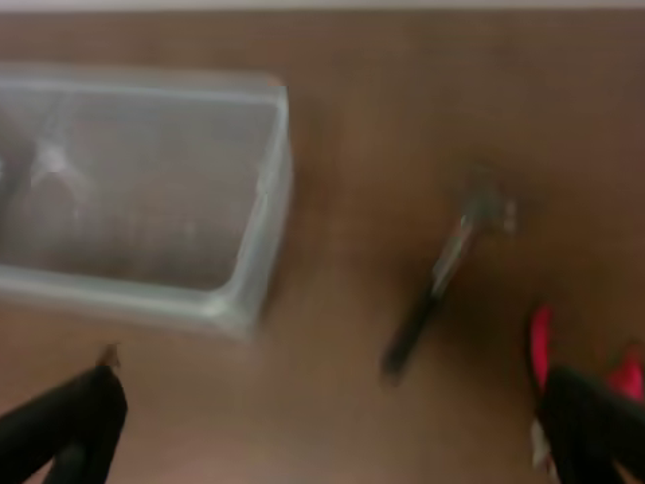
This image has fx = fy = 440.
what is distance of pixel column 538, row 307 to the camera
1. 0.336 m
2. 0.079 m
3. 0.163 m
1. 0.336 m
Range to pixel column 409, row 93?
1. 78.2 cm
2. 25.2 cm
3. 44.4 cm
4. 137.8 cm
3. 44.4 cm
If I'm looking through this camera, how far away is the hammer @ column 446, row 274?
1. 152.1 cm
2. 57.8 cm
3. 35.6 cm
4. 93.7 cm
3. 35.6 cm
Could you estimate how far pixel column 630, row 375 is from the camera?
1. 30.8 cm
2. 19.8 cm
1. 30.8 cm
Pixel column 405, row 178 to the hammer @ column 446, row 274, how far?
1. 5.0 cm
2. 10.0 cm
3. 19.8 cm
2. 10.0 cm
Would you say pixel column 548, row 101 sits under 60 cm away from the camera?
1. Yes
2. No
1. Yes
